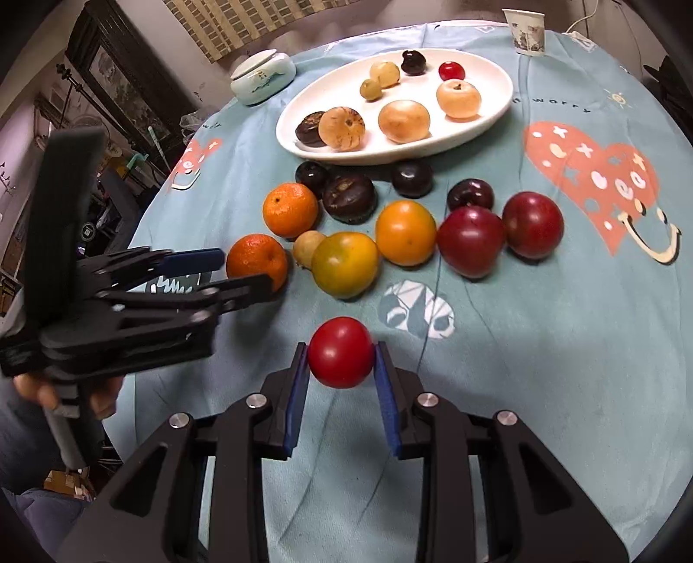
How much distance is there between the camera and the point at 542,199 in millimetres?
112

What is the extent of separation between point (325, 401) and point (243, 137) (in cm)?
38.4

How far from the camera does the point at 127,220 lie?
5.026ft

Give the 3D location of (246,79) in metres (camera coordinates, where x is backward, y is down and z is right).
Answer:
(-0.366, -0.381, -0.182)

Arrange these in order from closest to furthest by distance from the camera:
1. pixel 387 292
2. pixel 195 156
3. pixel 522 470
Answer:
pixel 522 470, pixel 387 292, pixel 195 156

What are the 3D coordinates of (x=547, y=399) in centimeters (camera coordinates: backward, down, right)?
(-10.0, 6.2, 10.8)

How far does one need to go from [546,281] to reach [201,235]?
12.86 inches

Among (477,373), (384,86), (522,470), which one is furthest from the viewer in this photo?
(384,86)

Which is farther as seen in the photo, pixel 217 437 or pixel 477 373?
pixel 477 373

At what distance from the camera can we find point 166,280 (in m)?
0.269

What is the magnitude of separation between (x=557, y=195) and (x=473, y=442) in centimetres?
17.7

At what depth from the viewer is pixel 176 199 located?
0.342m

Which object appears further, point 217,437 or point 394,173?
point 394,173

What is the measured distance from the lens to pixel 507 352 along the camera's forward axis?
12.1 centimetres

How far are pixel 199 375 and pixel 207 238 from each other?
0.147 m

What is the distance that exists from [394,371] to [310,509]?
0.112 meters

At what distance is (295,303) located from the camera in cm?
18.5

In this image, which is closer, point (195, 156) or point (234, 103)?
point (195, 156)

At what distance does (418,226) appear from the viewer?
0.141m

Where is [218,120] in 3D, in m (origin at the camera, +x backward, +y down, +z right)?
(-0.443, -0.347, -0.266)

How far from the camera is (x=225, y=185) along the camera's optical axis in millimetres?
297

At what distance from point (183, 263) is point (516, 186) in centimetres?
24.8

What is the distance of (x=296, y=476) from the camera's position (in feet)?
0.425
